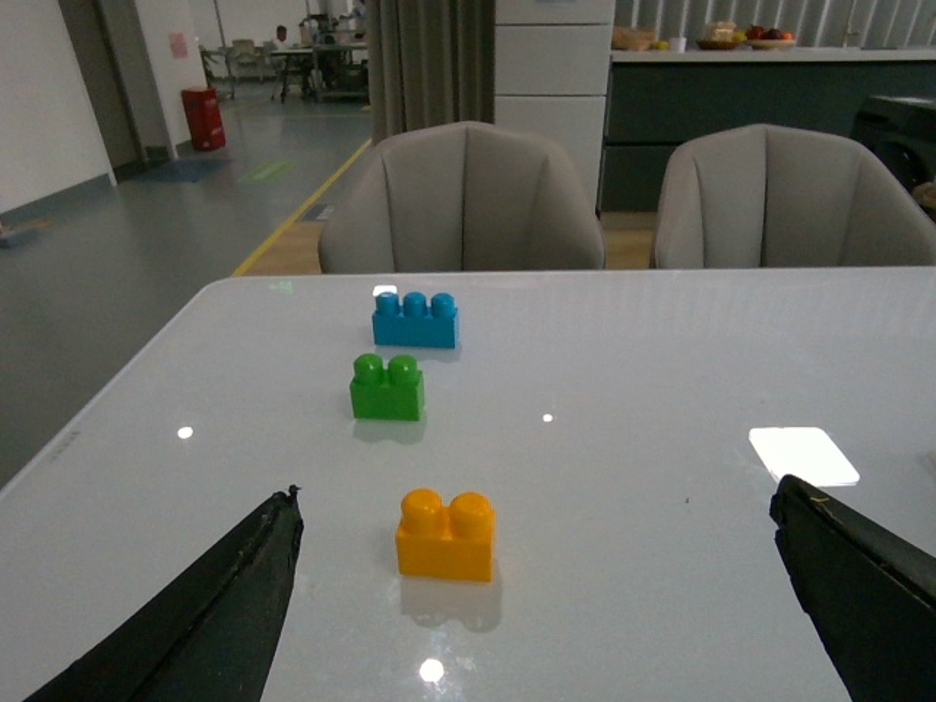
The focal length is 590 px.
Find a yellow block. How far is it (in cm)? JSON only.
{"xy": [446, 534], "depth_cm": 37.7}
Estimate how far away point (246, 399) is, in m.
0.597
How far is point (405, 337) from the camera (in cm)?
67.4
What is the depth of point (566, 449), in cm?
51.7
